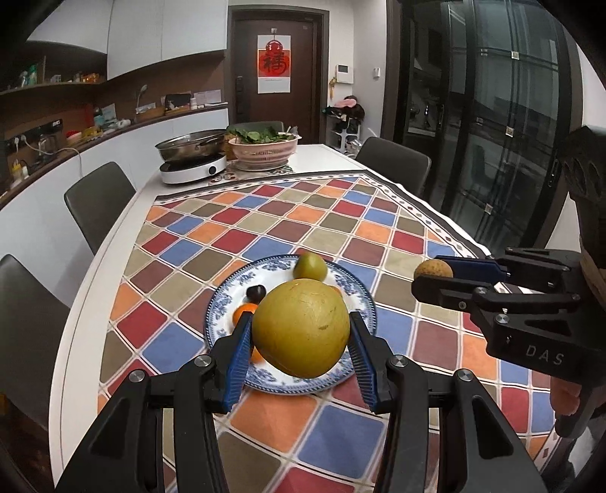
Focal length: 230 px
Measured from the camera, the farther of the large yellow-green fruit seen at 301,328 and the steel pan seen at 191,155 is the steel pan.
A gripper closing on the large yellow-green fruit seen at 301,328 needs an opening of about 44 millimeters.
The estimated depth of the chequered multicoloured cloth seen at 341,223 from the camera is 481 millimeters.
